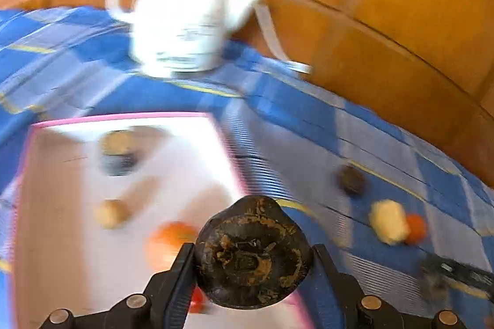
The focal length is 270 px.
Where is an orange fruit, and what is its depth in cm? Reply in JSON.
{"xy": [166, 243], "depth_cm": 16.9}
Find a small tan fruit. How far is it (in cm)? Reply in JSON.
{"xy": [111, 212], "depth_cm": 18.2}
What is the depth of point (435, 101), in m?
0.506
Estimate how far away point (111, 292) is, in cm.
16.2
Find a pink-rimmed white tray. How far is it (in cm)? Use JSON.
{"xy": [48, 223], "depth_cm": 17.4}
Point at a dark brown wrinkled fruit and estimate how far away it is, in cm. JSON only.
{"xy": [252, 252], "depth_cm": 9.6}
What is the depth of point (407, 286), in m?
0.257
